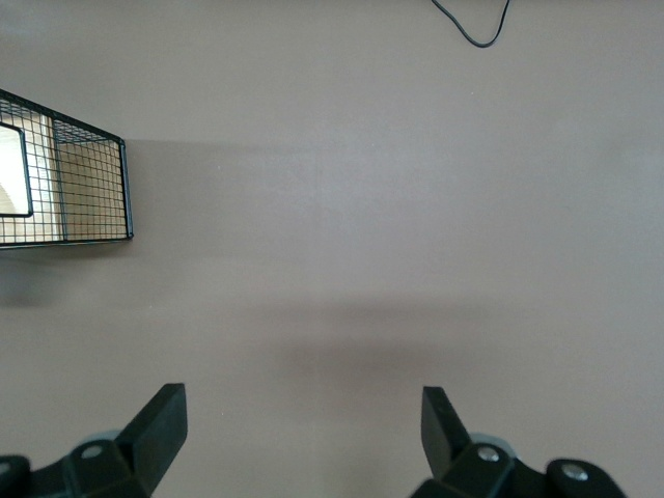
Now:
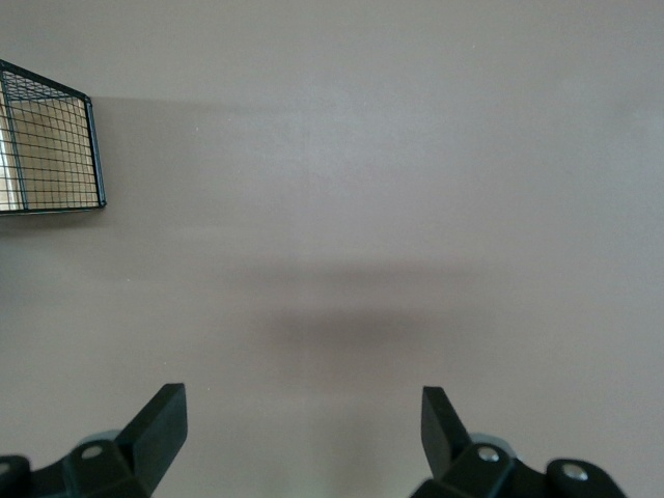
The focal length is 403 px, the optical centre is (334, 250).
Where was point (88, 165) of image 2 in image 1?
[119, 200]
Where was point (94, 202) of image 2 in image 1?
[123, 234]
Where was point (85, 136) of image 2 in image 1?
[118, 174]
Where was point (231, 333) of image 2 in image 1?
[246, 359]
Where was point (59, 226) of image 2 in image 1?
[90, 256]
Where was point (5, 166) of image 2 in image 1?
[51, 202]
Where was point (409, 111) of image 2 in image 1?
[414, 151]
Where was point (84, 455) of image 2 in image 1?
on the gripper
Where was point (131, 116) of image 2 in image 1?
[160, 157]
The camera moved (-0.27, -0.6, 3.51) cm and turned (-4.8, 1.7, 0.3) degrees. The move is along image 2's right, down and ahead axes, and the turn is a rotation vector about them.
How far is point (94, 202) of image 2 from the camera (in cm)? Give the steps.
In image 1: (123, 234)
Lens distortion: small
Without the rotation = (123, 234) rotated by (4.8, -1.7, -0.3) degrees = (106, 201)
Disparity in x = 106 - 94 = 12 px
Pixels from centre = 106 - 334 = -228 px
Depth = (focal length * move right - pixels from centre * move ahead) / disparity = (403 * (-0.27) - (-228) * 3.51) / 12 = (-108.81 - (-800.28)) / 12 = 691.47 / 12 = 57.6 cm
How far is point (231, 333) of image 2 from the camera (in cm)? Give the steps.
In image 1: (246, 359)
Lens distortion: small
Without the rotation = (246, 359) rotated by (4.8, -1.7, -0.3) degrees = (236, 325)
Disparity in y = 325 - 333 = -8 px, too small to triangulate
Depth by eye ~ 60.5 cm
